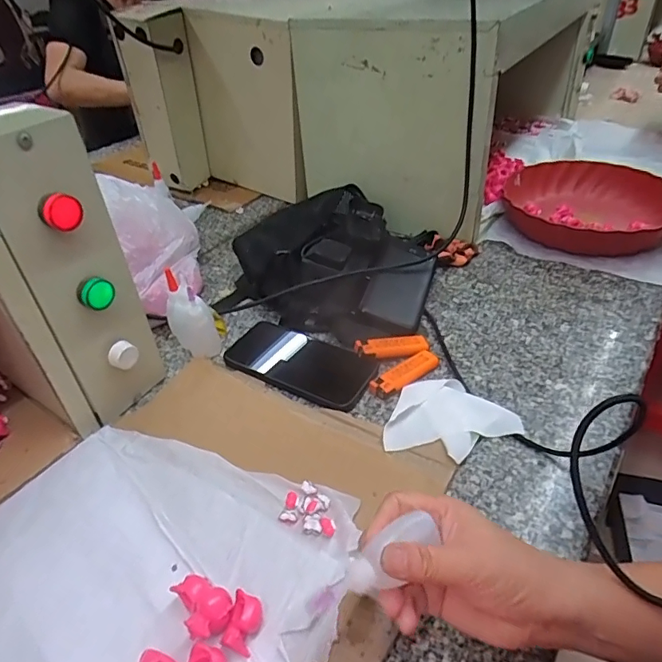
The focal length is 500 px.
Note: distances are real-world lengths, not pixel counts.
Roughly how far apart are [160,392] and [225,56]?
1.927ft

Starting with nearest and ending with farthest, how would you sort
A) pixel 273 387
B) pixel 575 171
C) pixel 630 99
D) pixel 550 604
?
pixel 550 604 → pixel 273 387 → pixel 575 171 → pixel 630 99

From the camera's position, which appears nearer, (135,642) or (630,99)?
(135,642)

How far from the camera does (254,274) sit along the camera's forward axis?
63.9cm

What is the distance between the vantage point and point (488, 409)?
479 millimetres

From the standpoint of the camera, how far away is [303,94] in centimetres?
74.8

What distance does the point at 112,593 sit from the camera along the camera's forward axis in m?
0.354

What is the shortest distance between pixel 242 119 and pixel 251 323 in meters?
0.468

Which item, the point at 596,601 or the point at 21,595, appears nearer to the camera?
the point at 596,601

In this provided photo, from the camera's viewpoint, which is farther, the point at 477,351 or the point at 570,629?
the point at 477,351

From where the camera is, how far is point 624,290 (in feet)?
2.076

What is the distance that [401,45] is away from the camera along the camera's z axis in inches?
25.09

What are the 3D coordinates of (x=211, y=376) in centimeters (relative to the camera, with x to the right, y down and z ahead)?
(-13.2, 5.0, 54.9)

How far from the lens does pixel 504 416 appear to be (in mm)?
473

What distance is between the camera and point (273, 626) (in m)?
0.333

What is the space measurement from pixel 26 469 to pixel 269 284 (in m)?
0.326

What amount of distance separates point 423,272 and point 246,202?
0.421 metres

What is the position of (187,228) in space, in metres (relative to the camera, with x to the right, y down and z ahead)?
(-0.216, -0.155, 0.748)

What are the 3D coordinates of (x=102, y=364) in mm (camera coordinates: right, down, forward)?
(-217, 32, 470)

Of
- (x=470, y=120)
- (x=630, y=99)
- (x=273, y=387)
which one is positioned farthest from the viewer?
(x=630, y=99)

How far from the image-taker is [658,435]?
120.0 cm

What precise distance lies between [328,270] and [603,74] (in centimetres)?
144.9

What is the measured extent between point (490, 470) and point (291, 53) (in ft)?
2.096
